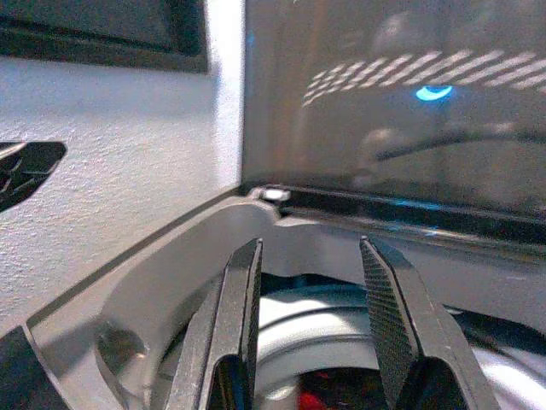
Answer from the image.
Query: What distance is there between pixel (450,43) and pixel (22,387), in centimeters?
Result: 41.3 cm
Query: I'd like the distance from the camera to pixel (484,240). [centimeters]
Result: 32.7 cm
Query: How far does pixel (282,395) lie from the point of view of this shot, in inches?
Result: 18.8 in
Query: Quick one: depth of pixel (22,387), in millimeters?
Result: 184 mm
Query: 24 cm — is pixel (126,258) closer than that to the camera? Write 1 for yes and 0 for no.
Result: 0
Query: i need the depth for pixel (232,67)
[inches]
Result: 24.3 in
